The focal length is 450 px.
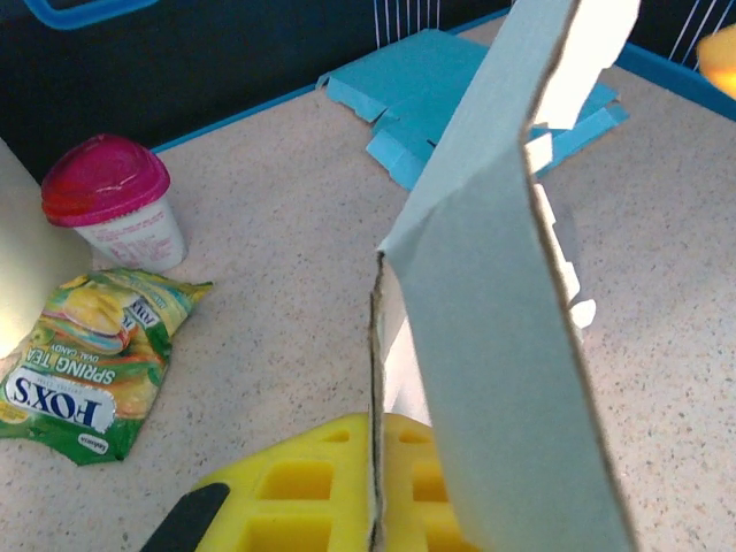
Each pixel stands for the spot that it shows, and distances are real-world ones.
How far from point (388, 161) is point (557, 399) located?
0.468 meters

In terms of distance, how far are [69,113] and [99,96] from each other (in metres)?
0.038

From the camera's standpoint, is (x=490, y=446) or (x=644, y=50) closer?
(x=490, y=446)

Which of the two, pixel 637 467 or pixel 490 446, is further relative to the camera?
pixel 637 467

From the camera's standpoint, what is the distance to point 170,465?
322 millimetres

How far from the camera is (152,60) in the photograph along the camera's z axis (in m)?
0.516

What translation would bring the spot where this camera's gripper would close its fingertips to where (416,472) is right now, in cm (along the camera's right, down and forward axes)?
(0.6, -0.4, -2.4)

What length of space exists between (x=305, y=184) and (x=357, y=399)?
0.256 m

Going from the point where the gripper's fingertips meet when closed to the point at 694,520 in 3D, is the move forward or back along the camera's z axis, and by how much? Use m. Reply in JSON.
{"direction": "forward", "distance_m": 0.183}

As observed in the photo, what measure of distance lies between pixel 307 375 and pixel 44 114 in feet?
1.408

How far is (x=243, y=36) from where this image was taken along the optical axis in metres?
0.553

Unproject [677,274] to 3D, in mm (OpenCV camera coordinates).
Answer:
(270, -1, 386)

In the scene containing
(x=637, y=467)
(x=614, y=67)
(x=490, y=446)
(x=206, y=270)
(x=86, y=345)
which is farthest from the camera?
(x=614, y=67)

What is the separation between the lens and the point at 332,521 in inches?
2.22

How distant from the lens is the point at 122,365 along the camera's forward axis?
1.126 feet

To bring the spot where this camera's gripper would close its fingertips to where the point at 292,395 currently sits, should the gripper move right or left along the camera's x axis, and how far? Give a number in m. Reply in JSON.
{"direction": "left", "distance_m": 0.060}

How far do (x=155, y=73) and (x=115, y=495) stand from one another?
456 mm

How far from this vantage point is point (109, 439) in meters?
0.328

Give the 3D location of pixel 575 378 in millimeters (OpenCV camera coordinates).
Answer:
(19, 10, 41)

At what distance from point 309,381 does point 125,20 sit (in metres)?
0.437

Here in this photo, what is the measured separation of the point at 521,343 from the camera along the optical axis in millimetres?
46

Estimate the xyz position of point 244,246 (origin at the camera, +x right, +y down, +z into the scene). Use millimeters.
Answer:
(-123, -29, 446)

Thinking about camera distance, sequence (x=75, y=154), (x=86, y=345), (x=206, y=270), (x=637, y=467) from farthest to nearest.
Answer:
(x=206, y=270), (x=75, y=154), (x=86, y=345), (x=637, y=467)

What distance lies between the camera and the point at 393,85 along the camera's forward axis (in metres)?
0.566

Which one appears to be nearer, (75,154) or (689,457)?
(689,457)

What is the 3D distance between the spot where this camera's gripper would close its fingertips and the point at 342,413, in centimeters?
25.3

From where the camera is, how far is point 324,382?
35.2 centimetres
